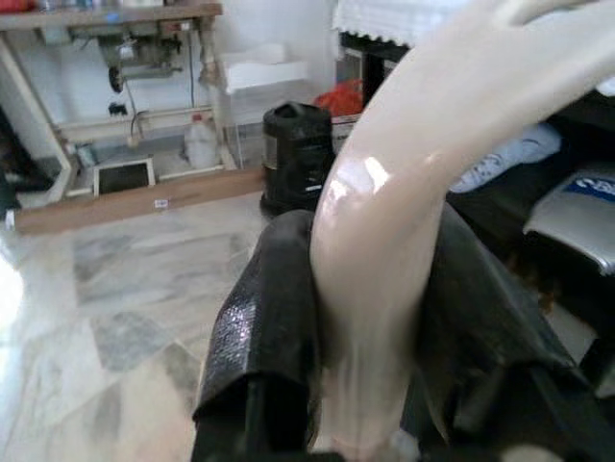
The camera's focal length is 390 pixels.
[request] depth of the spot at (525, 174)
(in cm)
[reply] 76.6 centimetres.
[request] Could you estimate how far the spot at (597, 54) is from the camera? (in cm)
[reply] 6.4 centimetres.
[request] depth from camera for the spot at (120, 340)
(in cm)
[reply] 105.6 centimetres.
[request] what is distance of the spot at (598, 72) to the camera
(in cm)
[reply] 6.7 centimetres.
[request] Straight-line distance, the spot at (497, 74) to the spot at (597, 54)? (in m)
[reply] 0.015 metres.
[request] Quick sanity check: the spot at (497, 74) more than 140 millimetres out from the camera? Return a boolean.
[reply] False
